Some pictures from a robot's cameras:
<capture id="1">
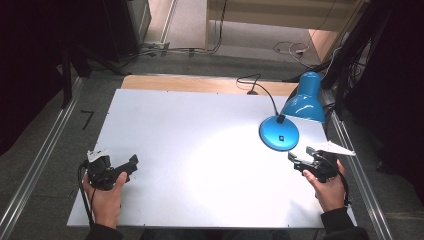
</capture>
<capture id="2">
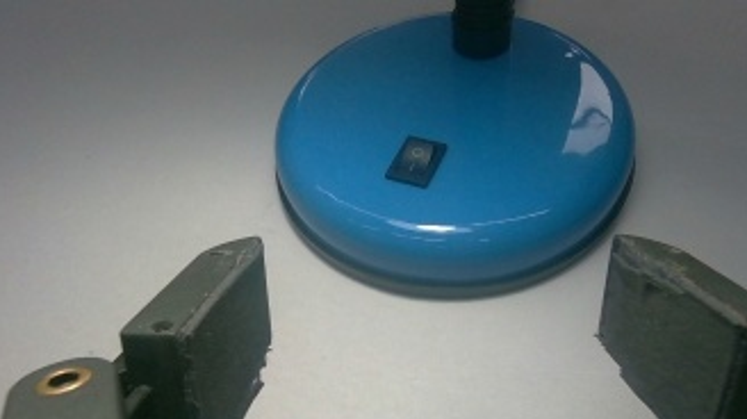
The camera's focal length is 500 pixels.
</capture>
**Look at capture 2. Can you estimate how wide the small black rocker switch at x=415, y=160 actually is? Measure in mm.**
14 millimeters or so.

